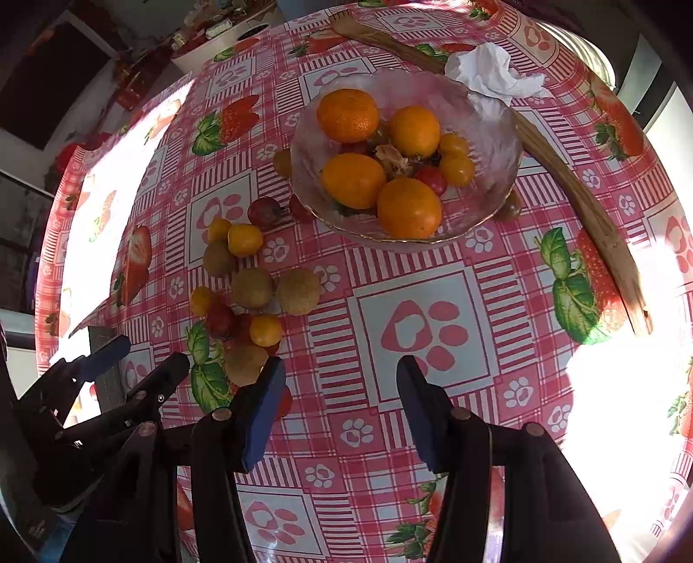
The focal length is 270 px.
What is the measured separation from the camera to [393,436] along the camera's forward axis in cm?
13.6

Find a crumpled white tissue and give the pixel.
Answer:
[490, 72]

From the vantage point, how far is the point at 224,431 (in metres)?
0.067

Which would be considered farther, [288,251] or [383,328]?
[288,251]

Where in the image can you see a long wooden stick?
(576, 195)

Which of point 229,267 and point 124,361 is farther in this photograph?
point 124,361

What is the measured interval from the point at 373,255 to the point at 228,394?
5.30 inches

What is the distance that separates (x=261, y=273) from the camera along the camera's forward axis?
15.5 cm

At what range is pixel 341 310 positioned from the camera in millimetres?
156

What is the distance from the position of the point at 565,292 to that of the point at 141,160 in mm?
477

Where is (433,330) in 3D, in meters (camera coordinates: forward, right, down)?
(0.142, 0.052, 0.019)

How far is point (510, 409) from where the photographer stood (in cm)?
12.1

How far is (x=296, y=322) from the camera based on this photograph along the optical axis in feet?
0.531

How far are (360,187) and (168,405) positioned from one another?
221 millimetres

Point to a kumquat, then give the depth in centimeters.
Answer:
(265, 330), 14.9 centimeters

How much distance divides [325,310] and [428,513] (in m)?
0.149

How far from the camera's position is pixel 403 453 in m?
0.132

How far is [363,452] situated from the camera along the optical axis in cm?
13.8

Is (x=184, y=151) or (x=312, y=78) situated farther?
(x=184, y=151)

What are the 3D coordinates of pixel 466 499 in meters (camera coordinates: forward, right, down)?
(0.037, 0.025, 0.041)
